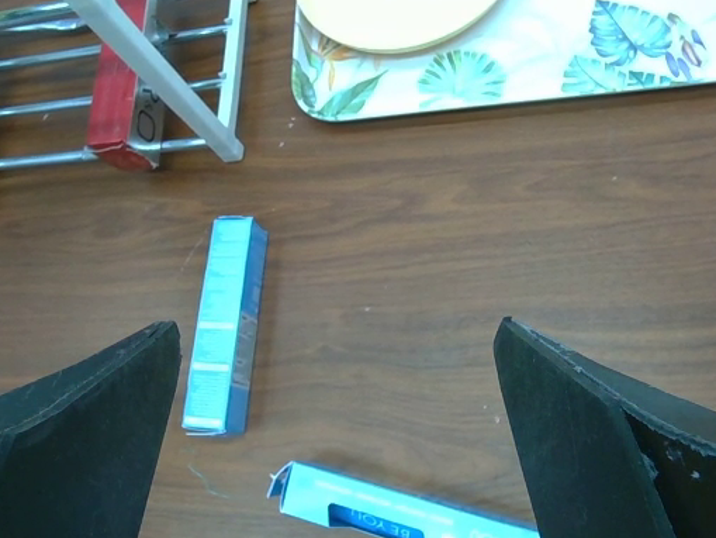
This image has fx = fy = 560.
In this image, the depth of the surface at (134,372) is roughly 11.7 centimetres.
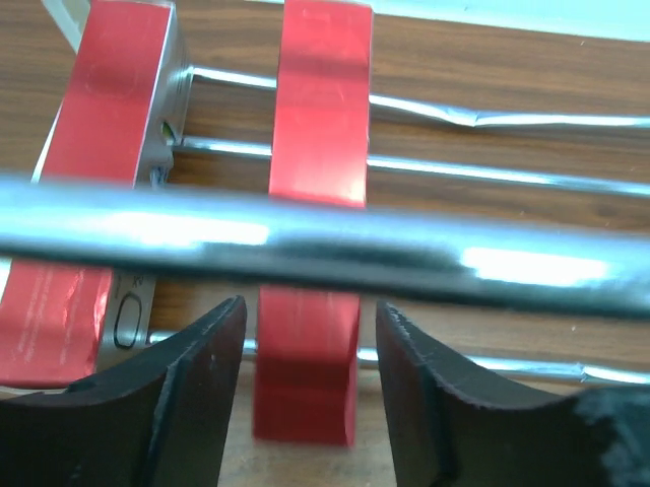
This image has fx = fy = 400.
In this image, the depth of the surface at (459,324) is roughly 22.9 centimetres.
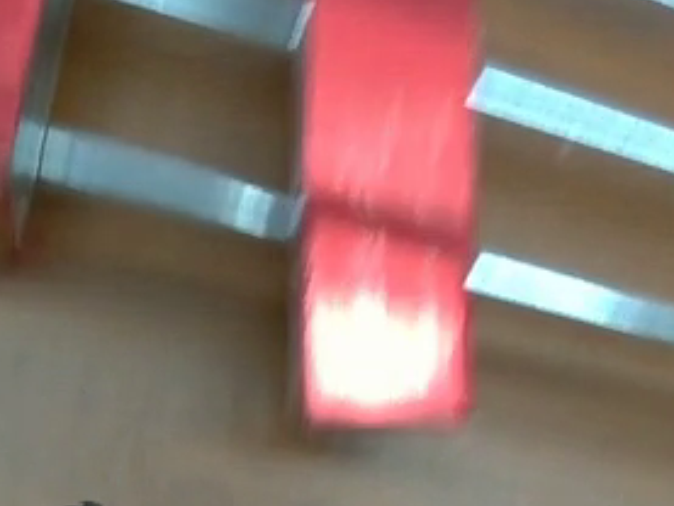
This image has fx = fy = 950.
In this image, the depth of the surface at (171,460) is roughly 26.3 centimetres.
